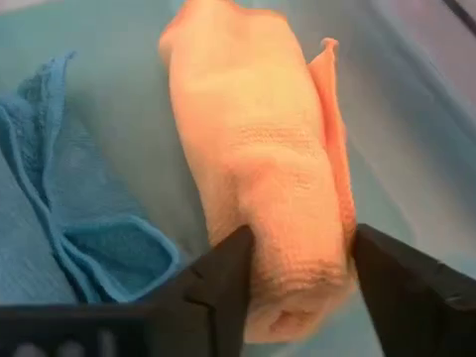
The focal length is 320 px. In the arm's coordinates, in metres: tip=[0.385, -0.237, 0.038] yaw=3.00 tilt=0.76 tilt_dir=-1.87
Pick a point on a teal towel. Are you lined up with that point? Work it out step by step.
Teal towel: at (48, 198)
Where the gripper would land if lowered straight down: (303, 234)
Gap right in the picture ~ -0.098 m
Gap up in the picture ~ 0.017 m
Picture right, in the arm's axes = (cos(yaw), sin(yaw)) = (cos(3.00), sin(3.00)) = (-0.990, 0.141)
Picture up, in the arm's axes = (-sin(yaw), cos(yaw)) = (-0.141, -0.990)
Move = gap right * picture right + gap up * picture up = -0.098 * (-0.990, 0.141) + 0.017 * (-0.141, -0.990) = (0.095, -0.031) m
Target = tip + move = (0.385, -0.237) + (0.095, -0.031) = (0.480, -0.268) m
Distance to move = sqrt(0.095**2 + (-0.031)**2) = 0.100 m
Lined up (within 0.02 m)? 0.100 >= 0.02, so no
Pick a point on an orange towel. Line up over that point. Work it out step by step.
Orange towel: at (262, 178)
Where the gripper would land if lowered straight down: (303, 234)
Gap right in the picture ~ -0.015 m
Gap up in the picture ~ 0.015 m
Picture right, in the arm's axes = (cos(yaw), sin(yaw)) = (cos(3.00), sin(3.00)) = (-0.990, 0.141)
Picture up, in the arm's axes = (-sin(yaw), cos(yaw)) = (-0.141, -0.990)
Move = gap right * picture right + gap up * picture up = -0.015 * (-0.990, 0.141) + 0.015 * (-0.141, -0.990) = (0.013, -0.017) m
Target = tip + move = (0.385, -0.237) + (0.013, -0.017) = (0.398, -0.254) m
Distance to move = sqrt(0.013**2 + (-0.017)**2) = 0.021 m
Lined up before the move (within 0.02 m)? 0.021 >= 0.02, so no
